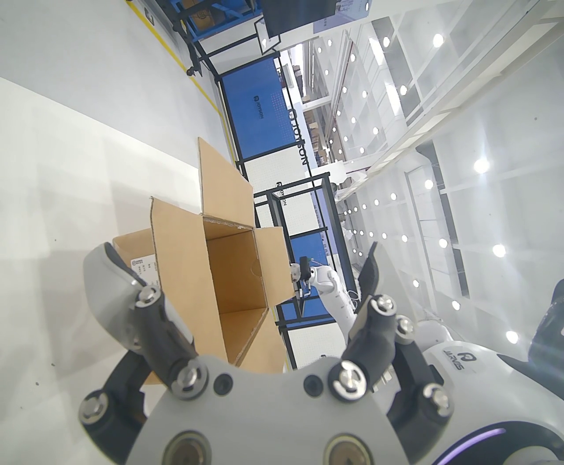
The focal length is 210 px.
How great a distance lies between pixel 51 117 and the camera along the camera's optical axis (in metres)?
0.267

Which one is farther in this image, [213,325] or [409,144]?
[409,144]

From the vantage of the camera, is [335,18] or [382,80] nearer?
[335,18]

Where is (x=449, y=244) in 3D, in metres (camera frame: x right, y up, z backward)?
(3.797, -0.177, -4.288)

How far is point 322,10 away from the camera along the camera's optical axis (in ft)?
7.459

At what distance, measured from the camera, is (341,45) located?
416.1 centimetres

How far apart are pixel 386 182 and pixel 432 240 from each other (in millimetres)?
1872

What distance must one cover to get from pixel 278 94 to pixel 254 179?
1352 millimetres

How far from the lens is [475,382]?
36.1 centimetres

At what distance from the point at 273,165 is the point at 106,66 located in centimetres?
241.9

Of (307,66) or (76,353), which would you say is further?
(307,66)

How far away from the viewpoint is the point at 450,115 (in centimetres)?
371.5

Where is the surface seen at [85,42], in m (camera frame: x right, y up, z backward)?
(-0.991, 1.042, -1.004)

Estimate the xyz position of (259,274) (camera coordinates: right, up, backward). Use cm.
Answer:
(-2.7, -10.4, -57.4)

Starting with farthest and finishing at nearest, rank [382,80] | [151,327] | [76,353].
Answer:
[382,80]
[76,353]
[151,327]

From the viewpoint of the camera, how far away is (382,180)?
5.650 metres

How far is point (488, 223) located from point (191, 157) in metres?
4.930

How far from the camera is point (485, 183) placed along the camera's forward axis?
3.451 meters

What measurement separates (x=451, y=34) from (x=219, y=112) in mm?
3828

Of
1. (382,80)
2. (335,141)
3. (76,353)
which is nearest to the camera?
(76,353)

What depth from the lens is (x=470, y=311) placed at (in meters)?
4.026

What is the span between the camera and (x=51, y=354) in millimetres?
212

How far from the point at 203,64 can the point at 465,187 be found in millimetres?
4942
